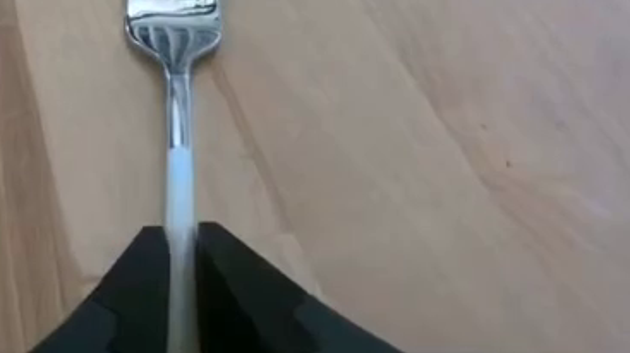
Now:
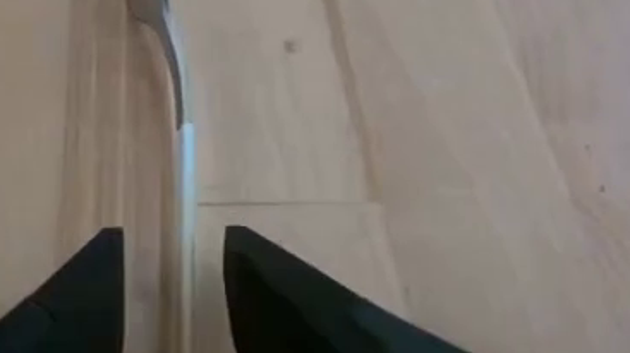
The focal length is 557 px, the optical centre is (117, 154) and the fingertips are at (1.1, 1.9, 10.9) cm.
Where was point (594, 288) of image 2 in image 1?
[526, 265]
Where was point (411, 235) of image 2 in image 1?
[330, 256]
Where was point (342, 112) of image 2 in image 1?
[237, 146]
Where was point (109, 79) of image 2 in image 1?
out of view
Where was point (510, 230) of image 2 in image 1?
[429, 224]
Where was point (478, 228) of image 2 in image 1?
[396, 230]
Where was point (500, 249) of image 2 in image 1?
[423, 246]
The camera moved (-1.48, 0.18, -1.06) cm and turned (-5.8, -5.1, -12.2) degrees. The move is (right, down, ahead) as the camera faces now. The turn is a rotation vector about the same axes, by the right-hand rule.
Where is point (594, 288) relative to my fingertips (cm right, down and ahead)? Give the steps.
In image 1: (526, 265)
Lens distortion: small, but there's too little parallax to triangulate reliably
Depth ~ 11.7 cm
Right of the camera ~ 10.2 cm
Down from the camera ~ 2.9 cm
From the fingertips = (right, down, depth) - fingertips = (10.2, 2.9, 11.7) - (1.1, 1.9, 10.9) = (9.1, 1.0, 0.8) cm
Between the fingers? no
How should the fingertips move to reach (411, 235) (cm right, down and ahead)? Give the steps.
In image 1: (330, 256)
Lens distortion: small
With the camera's turn undone = (330, 256) rotated by (5.8, 5.1, 12.2) degrees = (363, 250)
Shift in x = 363 - 411 = -48 px
Pixels from centre = 363 - 117 = 246 px
Depth = (focal length * move right - pixels from centre * move ahead) / shift = (557 * (-1.48) - 246 * (-1.06)) / (-48) = (-824.36 - (-260.76)) / (-48) = -563.6 / (-48) = 11.7 cm
Right of the camera = (x - centre x) * depth / focal length = (411 - 117) * 11.7 / 557 = 6.2 cm
Down from the camera = (y - centre y) * depth / focal length = (235 - 154) * 11.7 / 557 = 1.7 cm
From the fingertips = (right, down, depth) - fingertips = (6.2, 1.7, 11.7) - (1.1, 1.9, 10.9) = (5.1, -0.2, 0.8) cm
Between the fingers? no
